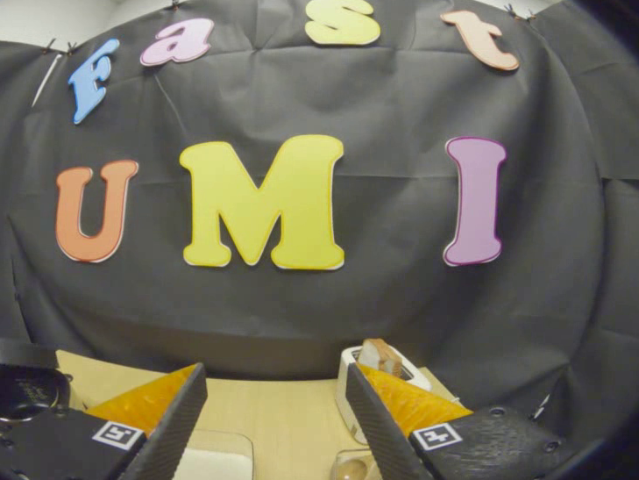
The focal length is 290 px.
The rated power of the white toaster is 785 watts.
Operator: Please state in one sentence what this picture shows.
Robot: The picture shows a two-fingered gripper facing a tabletop with a toaster on it, in front of a black backdrop bearing colourful letters that spell "Fast UMI".
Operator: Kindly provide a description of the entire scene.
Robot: A black cloth backdrop hangs behind a pale table and displays large letters in blue, purple, yellow and orange that read "Fast UMI". On the table stands a white toaster with a piece of bread protruding from it, and there are pale containers nearby. Two gripper fingers with orange inner parts and square black-and-white markers extend into the view from below.
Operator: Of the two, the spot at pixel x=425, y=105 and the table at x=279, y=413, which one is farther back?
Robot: the spot at pixel x=425, y=105
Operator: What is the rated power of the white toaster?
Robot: 785 watts
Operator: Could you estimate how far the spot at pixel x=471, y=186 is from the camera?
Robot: 22.4 inches
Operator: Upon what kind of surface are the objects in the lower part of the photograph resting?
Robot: The objects are resting on a pale, wood-coloured tabletop.
